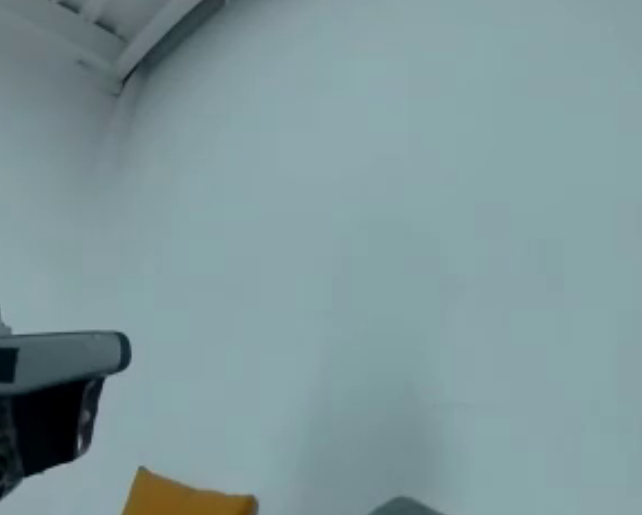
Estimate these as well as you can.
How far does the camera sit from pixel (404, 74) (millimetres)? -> 706 millimetres.
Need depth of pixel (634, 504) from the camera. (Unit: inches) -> 8.7 inches.
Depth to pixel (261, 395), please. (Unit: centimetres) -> 62.7 centimetres.
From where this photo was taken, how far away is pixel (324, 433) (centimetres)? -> 51.4 centimetres.
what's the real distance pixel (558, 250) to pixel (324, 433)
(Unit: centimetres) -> 46.4 centimetres.
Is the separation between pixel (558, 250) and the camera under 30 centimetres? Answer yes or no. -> No.
